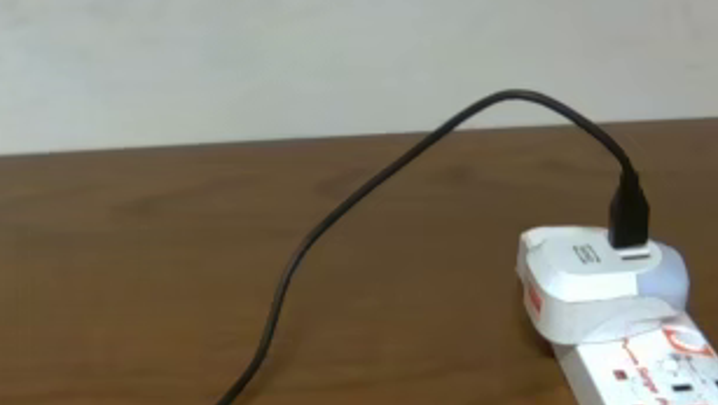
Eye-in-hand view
the spot at x=606, y=78 camera depth	62.2 cm.
distance camera to the spot at x=192, y=132	61.8 cm.
closer to camera (the spot at x=375, y=69 vs the spot at x=468, y=328)	The spot at x=468, y=328.
the spot at x=686, y=399 vs the spot at x=634, y=76 closest	The spot at x=686, y=399.
camera range to the spot at x=541, y=357	37.0 cm.
